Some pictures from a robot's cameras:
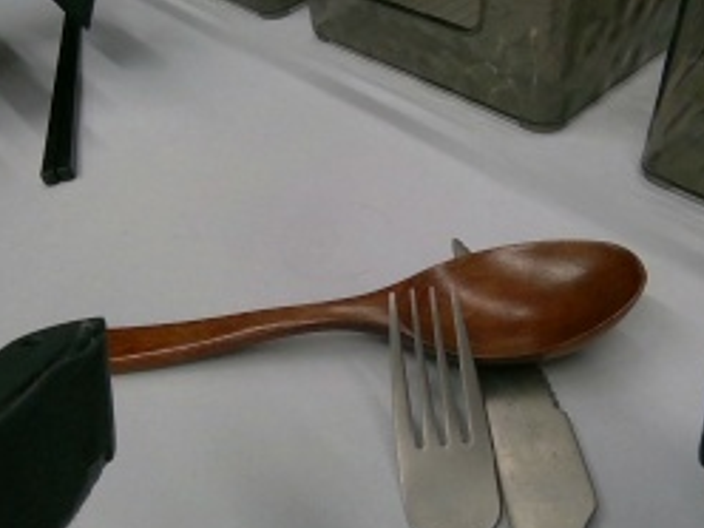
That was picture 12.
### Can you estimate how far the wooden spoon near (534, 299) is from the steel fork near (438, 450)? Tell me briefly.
My estimate is 4.7 centimeters.

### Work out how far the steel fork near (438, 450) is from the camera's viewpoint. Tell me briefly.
Somewhere near 15.5 centimeters.

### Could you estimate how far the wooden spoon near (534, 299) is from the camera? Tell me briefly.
Roughly 16.2 centimeters.

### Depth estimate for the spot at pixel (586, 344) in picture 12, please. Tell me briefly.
I'd say 17.2 centimeters.

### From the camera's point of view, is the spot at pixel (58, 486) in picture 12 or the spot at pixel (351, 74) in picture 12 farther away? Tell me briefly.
The spot at pixel (351, 74) in picture 12 is further away.

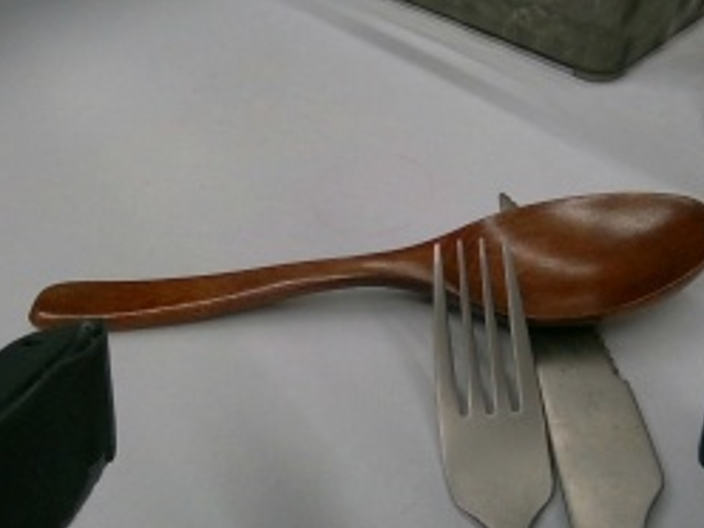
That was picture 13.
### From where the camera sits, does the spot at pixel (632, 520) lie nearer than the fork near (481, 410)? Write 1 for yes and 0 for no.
1

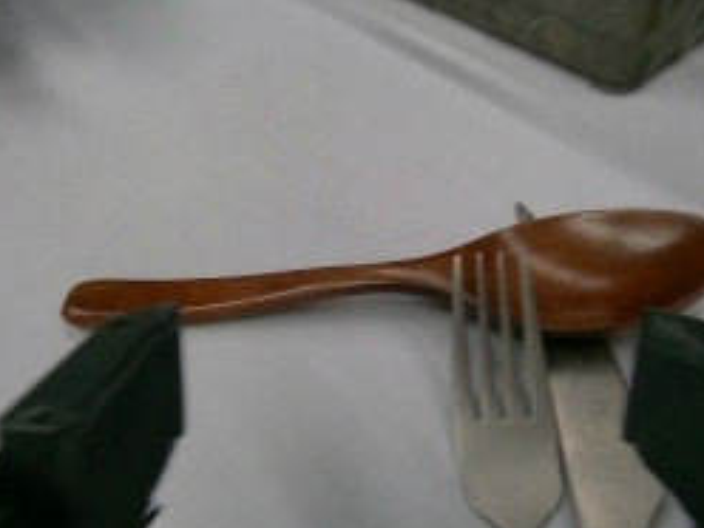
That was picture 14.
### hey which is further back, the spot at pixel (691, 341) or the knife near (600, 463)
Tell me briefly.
The knife near (600, 463) is farther.

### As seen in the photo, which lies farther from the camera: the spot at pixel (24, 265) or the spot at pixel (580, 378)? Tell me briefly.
The spot at pixel (24, 265).

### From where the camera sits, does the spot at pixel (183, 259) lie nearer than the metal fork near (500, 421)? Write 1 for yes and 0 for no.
0

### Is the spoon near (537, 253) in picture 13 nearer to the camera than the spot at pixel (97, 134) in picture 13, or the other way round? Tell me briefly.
The spoon near (537, 253) in picture 13, it seems.

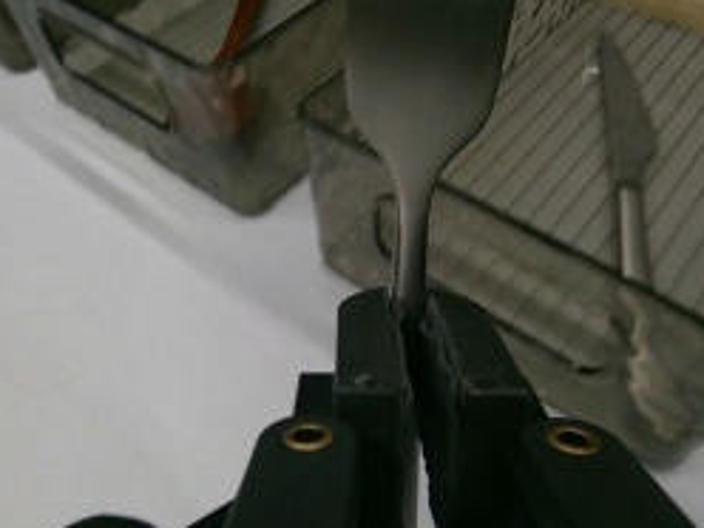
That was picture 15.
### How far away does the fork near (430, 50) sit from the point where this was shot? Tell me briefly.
Somewhere near 8.4 centimeters.

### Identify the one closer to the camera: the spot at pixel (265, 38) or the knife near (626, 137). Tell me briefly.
The spot at pixel (265, 38) is nearer.

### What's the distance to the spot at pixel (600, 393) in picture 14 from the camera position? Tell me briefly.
Looks like 15.0 centimeters.

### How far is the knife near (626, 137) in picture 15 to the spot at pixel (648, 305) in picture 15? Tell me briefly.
Roughly 16.3 centimeters in a straight line.

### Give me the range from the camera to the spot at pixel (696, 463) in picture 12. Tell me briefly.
Roughly 14.4 centimeters.

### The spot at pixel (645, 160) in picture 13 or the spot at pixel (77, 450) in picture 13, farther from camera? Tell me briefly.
I think the spot at pixel (645, 160) in picture 13.

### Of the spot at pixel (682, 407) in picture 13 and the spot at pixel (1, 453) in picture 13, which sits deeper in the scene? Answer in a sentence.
The spot at pixel (682, 407) in picture 13 is the farther one.

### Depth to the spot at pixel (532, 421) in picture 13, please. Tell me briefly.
About 13.8 centimeters.

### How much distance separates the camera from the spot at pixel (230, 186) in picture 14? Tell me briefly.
It's 22.2 centimeters away.

